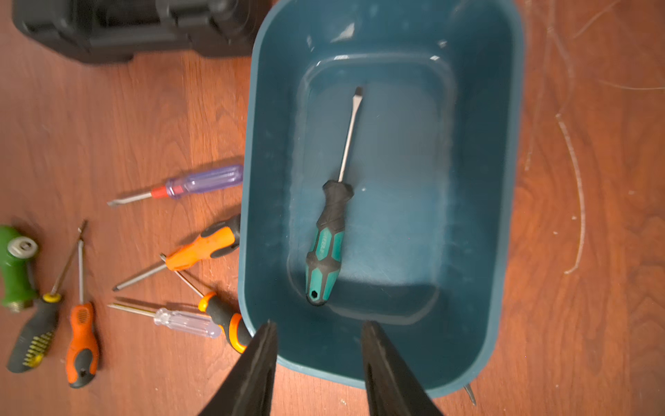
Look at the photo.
**Using the camera on the wrist, should the hand be nudged up or down to point right at the orange-handled screwdriver near [84, 348]?**
Nudge it down.

**Say whether the long teal screwdriver near [324, 256] is less than 0.05 meters from the pincer tips. Answer yes or no.**
no

**Tell me if the orange-handled screwdriver near [84, 348] is further right than the fingers. Answer yes or no.**
no

**What's the distance from my viewpoint to the orange-handled screwdriver near [84, 348]?**
It's roughly 0.264 meters from the lens.

